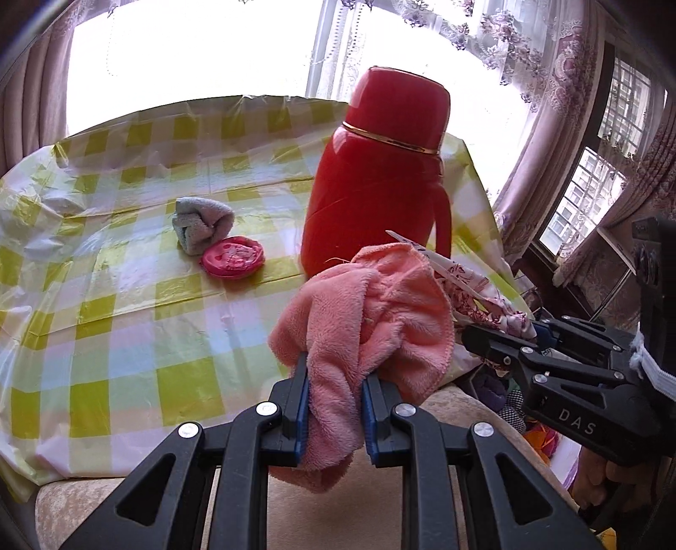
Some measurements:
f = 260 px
<question>how much behind the rolled grey-blue cloth @ 201,224 is the point at 499,209
Use centimetres.</question>
<answer>~82.0 centimeters.</answer>
<question>Tell me how far into the scene the floral cloth @ 467,299 sits, measured from the camera. Use centimetres.</question>
<answer>~15.5 centimeters.</answer>
<question>Which is the closer of the two, the tall red thermos @ 376,178 or the point at 328,214?</question>
<answer>The tall red thermos @ 376,178.</answer>
<question>How far off is the flat round pink pouch @ 233,257 from whoever took this picture in centimetres?</question>
<answer>~26.6 centimeters.</answer>
<question>Given the fluffy pink towel @ 372,322 and the yellow-checked plastic tablecloth @ 126,330, return the one closer to the camera.</question>
<answer>The fluffy pink towel.</answer>
<question>Work out how far the point at 551,251 is from the camera's viewpoint. Use centimetres.</question>
<answer>~162.2 centimeters.</answer>
